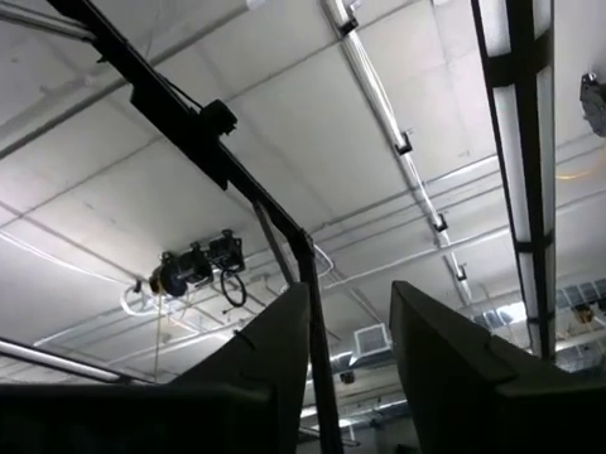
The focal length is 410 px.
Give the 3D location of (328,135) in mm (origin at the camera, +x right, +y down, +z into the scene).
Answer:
(150, -529, 2369)

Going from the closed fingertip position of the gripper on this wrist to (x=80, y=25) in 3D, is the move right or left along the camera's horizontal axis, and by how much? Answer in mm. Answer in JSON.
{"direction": "left", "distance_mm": 334}

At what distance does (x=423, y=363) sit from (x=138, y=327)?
394.8cm

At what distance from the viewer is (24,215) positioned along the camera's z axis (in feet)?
8.199

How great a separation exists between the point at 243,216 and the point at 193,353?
6.338 ft

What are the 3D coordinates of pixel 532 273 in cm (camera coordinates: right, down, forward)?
(136.0, 27.4, 239.1)

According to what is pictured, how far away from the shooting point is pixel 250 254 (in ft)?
10.279

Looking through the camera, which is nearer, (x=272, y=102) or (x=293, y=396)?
(x=293, y=396)

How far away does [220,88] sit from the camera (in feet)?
6.670

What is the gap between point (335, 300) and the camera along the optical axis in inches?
150.36

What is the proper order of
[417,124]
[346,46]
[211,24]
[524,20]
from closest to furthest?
[524,20]
[211,24]
[346,46]
[417,124]

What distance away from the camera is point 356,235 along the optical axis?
3135 mm

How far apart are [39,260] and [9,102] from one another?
139.5cm

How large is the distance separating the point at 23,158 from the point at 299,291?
2.599 m

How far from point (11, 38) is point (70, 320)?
8.302ft

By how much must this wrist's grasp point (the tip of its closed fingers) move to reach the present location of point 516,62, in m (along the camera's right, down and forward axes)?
(0.629, -0.513, 1.101)

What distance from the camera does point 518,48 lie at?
117.5 centimetres

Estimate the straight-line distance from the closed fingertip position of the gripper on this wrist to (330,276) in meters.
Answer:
3.471

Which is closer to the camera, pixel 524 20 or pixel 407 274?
pixel 524 20

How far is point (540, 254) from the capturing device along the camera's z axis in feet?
7.210

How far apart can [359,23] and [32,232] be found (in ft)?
7.717

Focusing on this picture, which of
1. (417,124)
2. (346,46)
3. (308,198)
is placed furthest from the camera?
(308,198)

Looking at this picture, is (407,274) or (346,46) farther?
(407,274)

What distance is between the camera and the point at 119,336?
369.0 centimetres

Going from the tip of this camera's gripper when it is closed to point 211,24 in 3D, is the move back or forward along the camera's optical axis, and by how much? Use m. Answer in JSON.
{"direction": "forward", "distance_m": 1.385}

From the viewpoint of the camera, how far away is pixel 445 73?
7.108 ft

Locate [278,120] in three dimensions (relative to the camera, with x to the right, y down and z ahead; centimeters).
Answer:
(-13.4, -58.1, 223.3)
